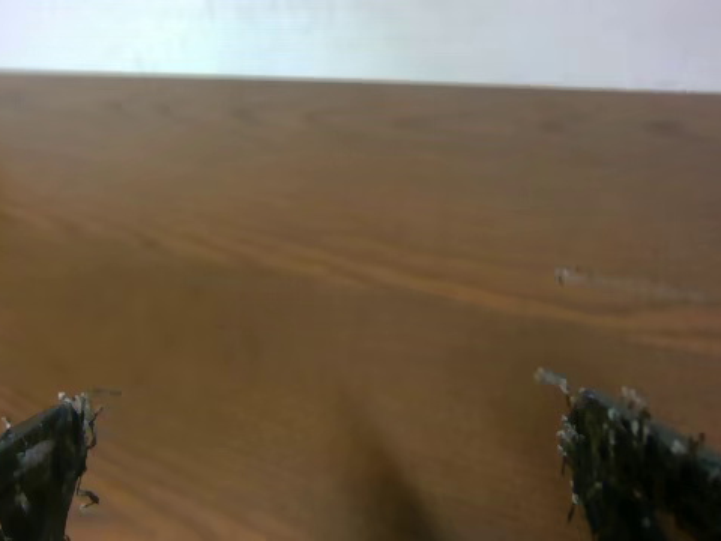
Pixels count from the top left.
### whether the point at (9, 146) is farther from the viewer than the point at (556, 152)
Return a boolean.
True

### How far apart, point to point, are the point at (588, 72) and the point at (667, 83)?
Approx. 0.073 m

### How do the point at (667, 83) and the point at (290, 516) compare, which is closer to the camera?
The point at (290, 516)

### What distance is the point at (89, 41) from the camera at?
Approx. 0.683 m

